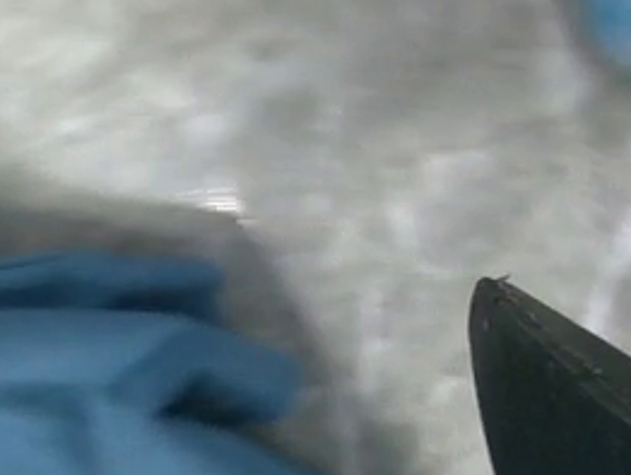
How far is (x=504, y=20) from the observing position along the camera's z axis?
0.18 m

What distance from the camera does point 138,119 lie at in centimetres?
19.4

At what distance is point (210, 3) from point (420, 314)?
81 mm

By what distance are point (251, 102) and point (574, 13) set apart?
0.07 m

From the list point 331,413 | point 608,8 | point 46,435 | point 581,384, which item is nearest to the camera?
point 581,384

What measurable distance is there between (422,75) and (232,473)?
0.09m

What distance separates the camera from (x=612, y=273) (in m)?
0.20

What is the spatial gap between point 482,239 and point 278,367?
0.167 feet

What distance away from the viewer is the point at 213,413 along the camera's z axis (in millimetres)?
204

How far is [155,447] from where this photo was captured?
19.7 centimetres

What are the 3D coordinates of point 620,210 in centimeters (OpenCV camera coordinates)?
(6.2, -0.6, 19.9)

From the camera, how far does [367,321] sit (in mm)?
212

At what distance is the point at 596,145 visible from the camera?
194 mm

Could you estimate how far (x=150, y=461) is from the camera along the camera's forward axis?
19.9cm

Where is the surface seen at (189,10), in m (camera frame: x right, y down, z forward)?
(-0.025, -0.045, 0.185)

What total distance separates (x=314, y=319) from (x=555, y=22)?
8.0 cm

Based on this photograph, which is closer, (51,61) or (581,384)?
(581,384)

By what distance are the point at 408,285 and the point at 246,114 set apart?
5.1 centimetres

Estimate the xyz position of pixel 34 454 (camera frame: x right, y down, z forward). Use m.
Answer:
(-0.061, 0.047, 0.204)

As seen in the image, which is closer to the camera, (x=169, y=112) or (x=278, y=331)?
(x=169, y=112)

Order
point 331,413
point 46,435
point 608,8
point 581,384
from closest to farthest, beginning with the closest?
point 581,384
point 608,8
point 46,435
point 331,413

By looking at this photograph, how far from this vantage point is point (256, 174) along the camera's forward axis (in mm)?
198

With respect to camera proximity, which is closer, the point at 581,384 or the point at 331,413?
the point at 581,384
